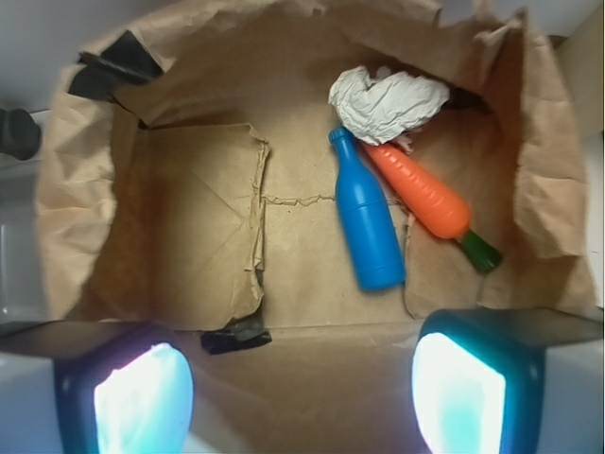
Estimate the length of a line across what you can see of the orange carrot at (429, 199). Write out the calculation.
Actual size ≈ 11.4 cm
Endpoints: (375, 145), (497, 267)
Apparent size = √((497 - 375)² + (267 - 145)²) = 173 px
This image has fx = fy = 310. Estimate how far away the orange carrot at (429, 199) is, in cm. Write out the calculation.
Distance from the camera = focal length × actual size / apparent size = 310 × 11.4 / 173 = 20.4 cm
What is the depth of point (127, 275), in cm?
21.7
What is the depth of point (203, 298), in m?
0.23
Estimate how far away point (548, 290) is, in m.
0.13
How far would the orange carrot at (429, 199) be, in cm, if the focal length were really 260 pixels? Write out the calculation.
Distance from the camera = focal length × actual size / apparent size = 260 × 11.4 / 173 = 17.1 cm
